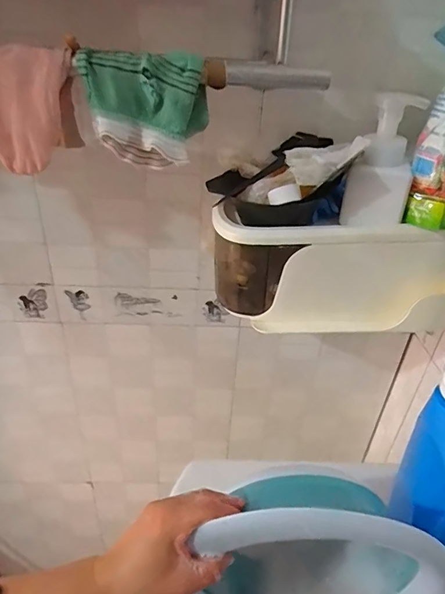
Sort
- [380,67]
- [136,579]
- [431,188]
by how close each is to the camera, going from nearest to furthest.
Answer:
[136,579], [431,188], [380,67]

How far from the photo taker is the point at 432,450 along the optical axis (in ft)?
1.576

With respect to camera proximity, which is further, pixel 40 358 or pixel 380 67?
pixel 40 358

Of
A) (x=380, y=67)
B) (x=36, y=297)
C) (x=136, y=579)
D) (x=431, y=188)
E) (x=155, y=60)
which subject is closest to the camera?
(x=136, y=579)

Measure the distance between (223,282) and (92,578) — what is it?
0.332 metres

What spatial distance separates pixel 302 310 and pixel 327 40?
1.030ft

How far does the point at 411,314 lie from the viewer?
49.5 centimetres

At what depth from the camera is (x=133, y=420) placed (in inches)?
32.70

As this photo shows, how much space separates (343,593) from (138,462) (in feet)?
1.700

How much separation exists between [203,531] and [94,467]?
661 mm

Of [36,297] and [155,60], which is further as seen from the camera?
[36,297]

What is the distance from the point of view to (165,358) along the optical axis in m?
0.747

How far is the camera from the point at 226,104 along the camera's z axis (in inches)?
20.57

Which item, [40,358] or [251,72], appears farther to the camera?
[40,358]

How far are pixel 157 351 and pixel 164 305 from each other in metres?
0.100

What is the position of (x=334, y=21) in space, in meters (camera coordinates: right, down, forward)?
(0.126, -0.310, 0.471)

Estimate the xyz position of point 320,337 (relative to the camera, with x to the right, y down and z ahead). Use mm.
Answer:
(171, 71, 729)

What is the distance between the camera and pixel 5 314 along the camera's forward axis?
2.246 ft

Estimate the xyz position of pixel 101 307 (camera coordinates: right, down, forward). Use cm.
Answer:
(-19.8, 1.7, 68.5)

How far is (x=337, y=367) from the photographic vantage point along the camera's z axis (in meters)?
0.782

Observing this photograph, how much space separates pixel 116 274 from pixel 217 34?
358 mm

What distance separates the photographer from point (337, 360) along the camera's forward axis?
2.530 feet

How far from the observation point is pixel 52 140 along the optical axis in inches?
15.33
